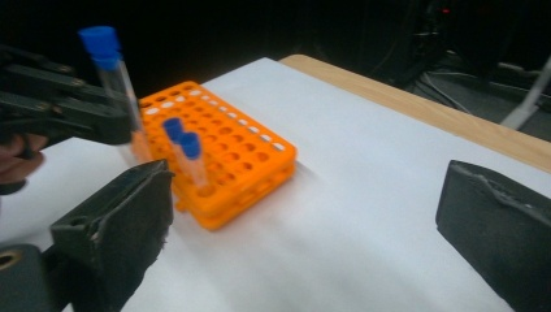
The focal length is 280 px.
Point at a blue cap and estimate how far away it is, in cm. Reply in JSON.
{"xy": [98, 35], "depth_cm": 14.3}
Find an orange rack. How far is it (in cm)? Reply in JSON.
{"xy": [250, 156], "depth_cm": 30.1}
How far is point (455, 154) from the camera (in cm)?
35.0
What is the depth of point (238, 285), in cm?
24.7
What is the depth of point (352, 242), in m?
0.270
